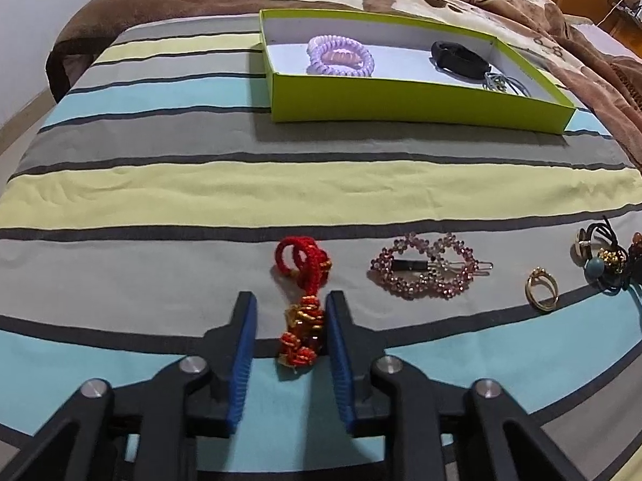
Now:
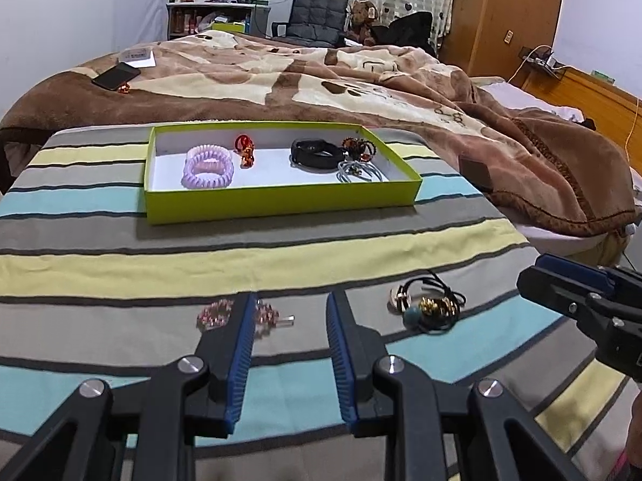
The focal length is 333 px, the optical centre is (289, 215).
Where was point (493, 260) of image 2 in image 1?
[638, 214]
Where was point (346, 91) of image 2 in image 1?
[446, 6]
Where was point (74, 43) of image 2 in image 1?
out of view
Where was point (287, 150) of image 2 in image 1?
[425, 52]
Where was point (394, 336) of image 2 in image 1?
[578, 293]
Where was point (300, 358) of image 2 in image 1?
[503, 319]
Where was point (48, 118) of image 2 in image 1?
[114, 25]
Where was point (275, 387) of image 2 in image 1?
[477, 361]
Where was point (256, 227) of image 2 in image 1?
[416, 134]
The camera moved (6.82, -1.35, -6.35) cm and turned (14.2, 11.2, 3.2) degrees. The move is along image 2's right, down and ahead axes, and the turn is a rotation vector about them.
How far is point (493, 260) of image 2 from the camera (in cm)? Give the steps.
In image 1: (638, 214)
Lens distortion: too large to triangulate
Depth ≈ 28.8 cm
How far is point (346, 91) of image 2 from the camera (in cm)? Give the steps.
In image 1: (446, 6)
Lens distortion: too large to triangulate
Depth ≈ 90.0 cm
